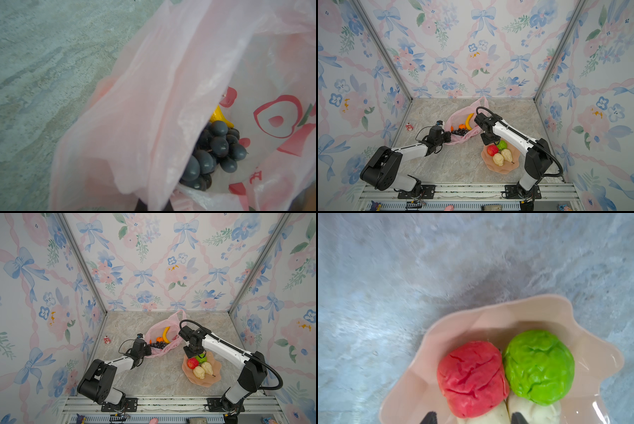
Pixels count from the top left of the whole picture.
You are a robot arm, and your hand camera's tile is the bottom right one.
How far in front of the tool tip does the plate seen at (591, 357) sit along the gripper's axis, ignoring sideways offset? Reply in plain English.
Answer: Roughly 85 mm ahead of the tips.
Is the plate seen at (591, 357) left or right of the gripper, and by how much? Reply in plain English.
Answer: Close to 130 mm right.
